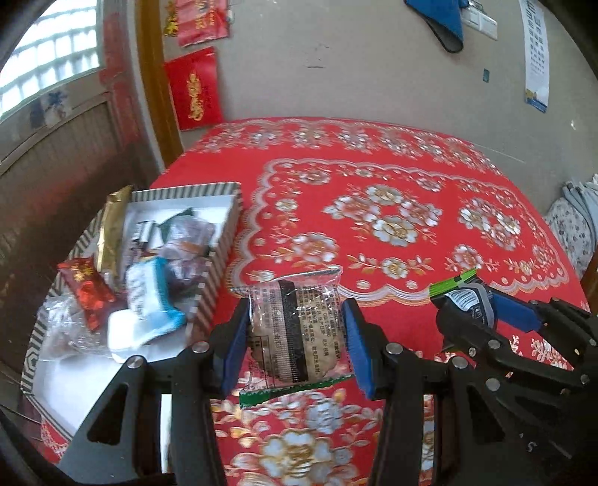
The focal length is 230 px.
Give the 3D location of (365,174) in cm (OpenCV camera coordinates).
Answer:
(11.4, -11.9, 35.2)

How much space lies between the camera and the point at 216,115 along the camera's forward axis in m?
0.58

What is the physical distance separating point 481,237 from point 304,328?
0.31 meters

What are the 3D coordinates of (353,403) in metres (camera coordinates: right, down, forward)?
(0.042, 0.115, 0.135)

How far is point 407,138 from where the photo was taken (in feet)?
1.61

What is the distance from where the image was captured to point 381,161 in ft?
1.27

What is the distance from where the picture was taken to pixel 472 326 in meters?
0.09

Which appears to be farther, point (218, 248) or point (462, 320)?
point (218, 248)

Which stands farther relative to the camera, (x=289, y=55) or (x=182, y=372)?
(x=289, y=55)

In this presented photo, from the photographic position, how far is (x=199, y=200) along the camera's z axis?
10.96 inches

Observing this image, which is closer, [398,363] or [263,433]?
[398,363]

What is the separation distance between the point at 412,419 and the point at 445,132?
0.81 m

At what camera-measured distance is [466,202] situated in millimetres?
307

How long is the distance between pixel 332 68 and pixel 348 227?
52.0 cm

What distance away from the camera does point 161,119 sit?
0.54 metres

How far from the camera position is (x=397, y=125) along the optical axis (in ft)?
1.89

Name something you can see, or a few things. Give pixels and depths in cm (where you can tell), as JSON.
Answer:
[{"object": "gold packet", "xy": [110, 232], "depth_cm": 21.6}, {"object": "red packet", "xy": [86, 290]}, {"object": "striped box", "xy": [221, 258], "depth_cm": 21.0}, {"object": "clear-wrapped brown snack packet", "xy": [299, 329]}, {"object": "patterned cushion", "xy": [572, 232]}]

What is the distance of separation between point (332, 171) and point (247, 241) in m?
0.19
